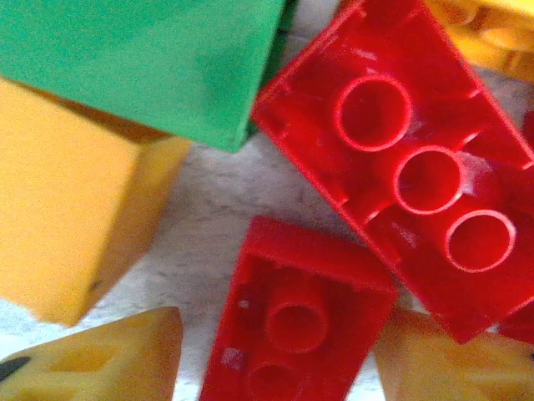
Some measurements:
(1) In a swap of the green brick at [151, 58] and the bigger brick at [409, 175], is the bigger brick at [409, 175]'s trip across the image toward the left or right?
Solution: left
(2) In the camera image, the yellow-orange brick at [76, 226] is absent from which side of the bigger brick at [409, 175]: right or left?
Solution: right
